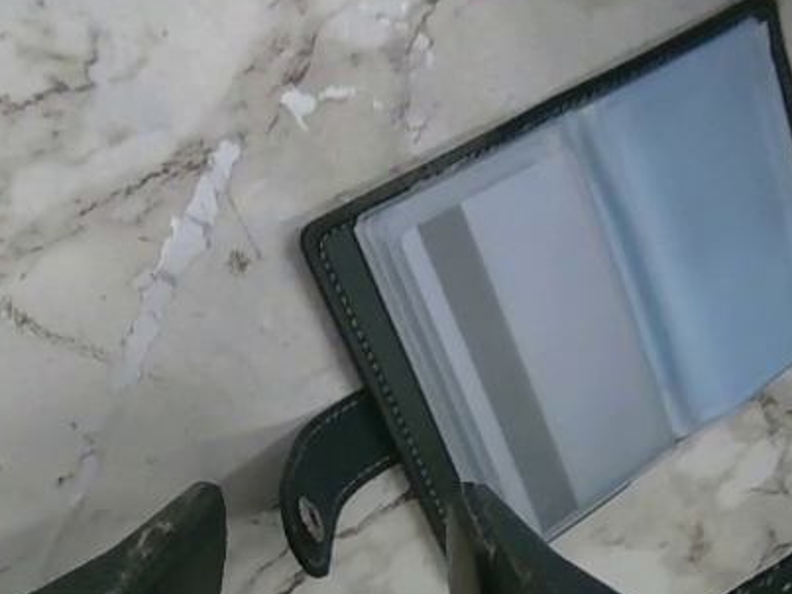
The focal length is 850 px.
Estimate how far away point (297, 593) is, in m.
0.21
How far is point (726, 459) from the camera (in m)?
0.26
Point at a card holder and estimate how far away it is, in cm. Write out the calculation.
Position in the image: (578, 280)
Edge pixels: (466, 143), (634, 477)
Apparent size = √((634 − 466)² + (477 − 143)²) = 374 px
Real size ≈ 10.0 cm
Distance = focal length × real size ÷ apparent size = 850 × 10.0 ÷ 374 = 22.7 cm
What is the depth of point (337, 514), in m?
0.20
